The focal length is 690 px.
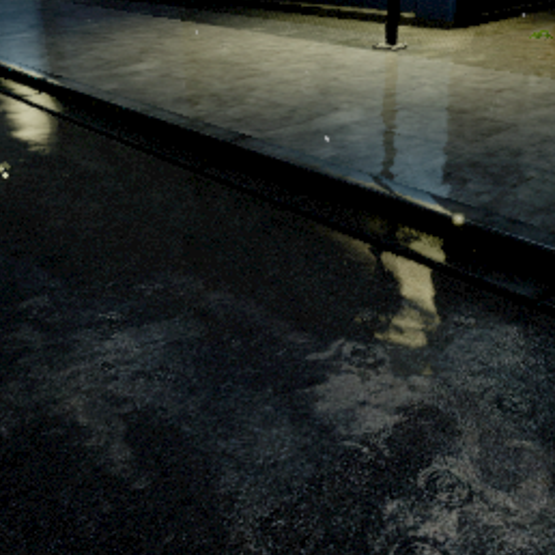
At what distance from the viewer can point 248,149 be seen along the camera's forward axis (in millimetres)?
7236

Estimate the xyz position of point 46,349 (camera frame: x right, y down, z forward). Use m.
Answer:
(-1.53, 0.46, 4.52)

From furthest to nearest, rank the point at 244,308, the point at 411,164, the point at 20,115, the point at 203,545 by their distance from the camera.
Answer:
1. the point at 20,115
2. the point at 411,164
3. the point at 244,308
4. the point at 203,545

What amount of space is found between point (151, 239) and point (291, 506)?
3090 mm

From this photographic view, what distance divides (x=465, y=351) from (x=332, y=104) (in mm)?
5126

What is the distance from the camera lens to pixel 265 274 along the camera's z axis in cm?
543

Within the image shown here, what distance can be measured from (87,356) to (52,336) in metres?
0.36

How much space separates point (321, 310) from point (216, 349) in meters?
0.86

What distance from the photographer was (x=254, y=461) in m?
3.71

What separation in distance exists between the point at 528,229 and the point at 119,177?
412cm

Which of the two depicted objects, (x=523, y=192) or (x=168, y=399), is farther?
(x=523, y=192)

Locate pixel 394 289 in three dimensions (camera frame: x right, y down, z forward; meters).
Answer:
(0.85, 0.06, 5.25)

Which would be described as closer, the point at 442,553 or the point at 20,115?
the point at 442,553

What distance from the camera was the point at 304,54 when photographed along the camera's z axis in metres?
11.8

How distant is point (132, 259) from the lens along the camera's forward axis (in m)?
5.63

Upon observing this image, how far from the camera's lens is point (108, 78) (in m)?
10.3

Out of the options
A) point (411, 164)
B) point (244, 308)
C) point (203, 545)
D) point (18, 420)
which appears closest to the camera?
point (203, 545)

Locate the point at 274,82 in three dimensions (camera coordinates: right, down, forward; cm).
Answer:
(-6, -292, 998)

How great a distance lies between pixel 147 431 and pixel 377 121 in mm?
5434

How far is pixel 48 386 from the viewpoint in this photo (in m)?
4.19

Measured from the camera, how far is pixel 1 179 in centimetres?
721

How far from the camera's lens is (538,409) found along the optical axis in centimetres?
411

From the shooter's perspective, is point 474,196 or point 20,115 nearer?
point 474,196
